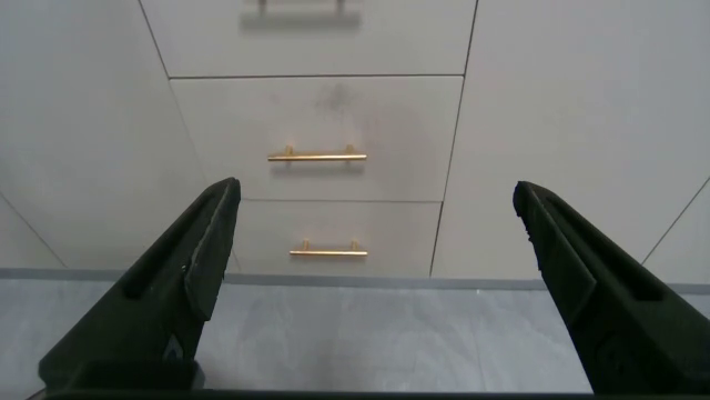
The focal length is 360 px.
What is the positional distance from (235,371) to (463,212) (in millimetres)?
545

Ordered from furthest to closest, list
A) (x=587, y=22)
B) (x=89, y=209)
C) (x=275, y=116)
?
(x=89, y=209)
(x=275, y=116)
(x=587, y=22)

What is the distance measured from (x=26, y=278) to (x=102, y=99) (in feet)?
2.268

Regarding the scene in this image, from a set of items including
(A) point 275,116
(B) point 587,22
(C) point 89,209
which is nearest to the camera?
(B) point 587,22

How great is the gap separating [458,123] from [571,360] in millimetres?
535

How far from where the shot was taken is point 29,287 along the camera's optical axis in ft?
2.906

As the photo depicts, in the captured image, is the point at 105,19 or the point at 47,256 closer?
the point at 105,19

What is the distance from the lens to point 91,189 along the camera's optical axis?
676mm

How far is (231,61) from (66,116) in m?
0.303

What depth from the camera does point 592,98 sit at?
1.623 ft

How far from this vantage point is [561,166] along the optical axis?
1.896 feet

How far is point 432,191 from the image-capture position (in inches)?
24.75

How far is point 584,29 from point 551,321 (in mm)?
581

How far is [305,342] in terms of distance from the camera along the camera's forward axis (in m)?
0.755

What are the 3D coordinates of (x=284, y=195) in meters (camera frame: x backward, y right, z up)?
(-0.654, -0.123, 0.006)

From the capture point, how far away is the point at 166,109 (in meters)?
0.543

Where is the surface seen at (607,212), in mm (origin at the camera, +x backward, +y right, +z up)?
(-648, 459, -26)

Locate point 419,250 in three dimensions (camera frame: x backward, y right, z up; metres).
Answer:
(-0.745, 0.137, -0.107)

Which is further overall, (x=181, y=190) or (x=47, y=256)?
(x=47, y=256)

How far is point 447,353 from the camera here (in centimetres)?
72.4

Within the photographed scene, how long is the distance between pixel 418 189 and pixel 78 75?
1.776 ft

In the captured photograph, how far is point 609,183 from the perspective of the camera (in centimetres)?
60.0
